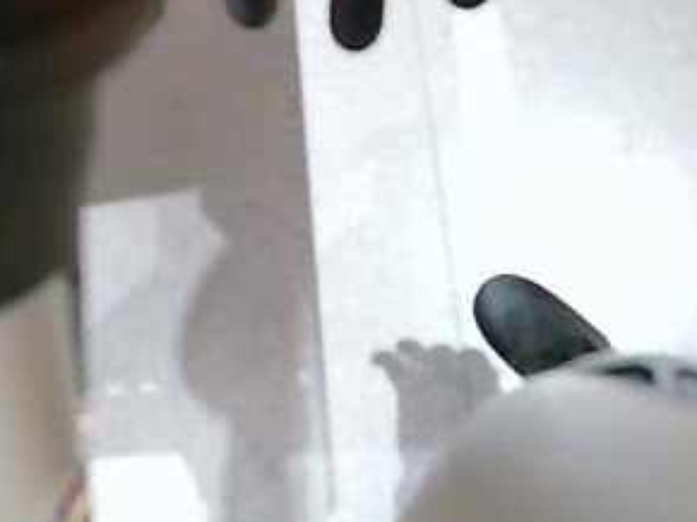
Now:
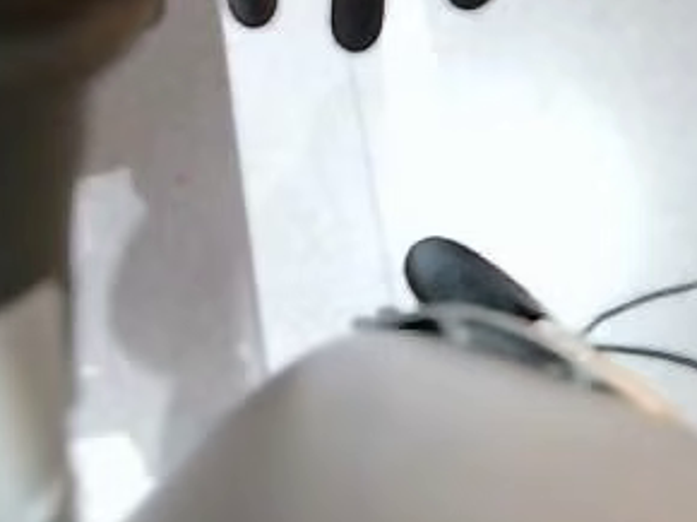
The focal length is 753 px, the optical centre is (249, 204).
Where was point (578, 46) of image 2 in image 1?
[665, 86]
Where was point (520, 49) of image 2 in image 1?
[603, 86]
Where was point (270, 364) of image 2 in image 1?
[330, 393]
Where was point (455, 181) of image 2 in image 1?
[530, 219]
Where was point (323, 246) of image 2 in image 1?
[389, 278]
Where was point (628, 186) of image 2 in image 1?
out of view
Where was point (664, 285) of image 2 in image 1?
out of view
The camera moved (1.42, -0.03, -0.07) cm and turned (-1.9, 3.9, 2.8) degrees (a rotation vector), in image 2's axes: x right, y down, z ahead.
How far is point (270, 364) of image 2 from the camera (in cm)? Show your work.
Match in image 1: (330, 393)
Lens distortion: small
With the camera's turn undone = (330, 393) rotated by (1.9, -3.9, -2.8) degrees = (286, 363)
Disparity in x = 286 - 270 = 16 px
Pixels from centre = 286 - 249 = 37 px
Depth = (focal length · move right - pixels from centre · move ahead) / disparity = (753 · 1.42 - 37 · (-0.07)) / 16 = (1069.26 - (-2.59)) / 16 = 1071.85 / 16 = 67.0 cm
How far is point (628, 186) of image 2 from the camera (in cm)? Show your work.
Match in image 1: out of view, so can't triangulate
Estimated depth ≈ 59.2 cm
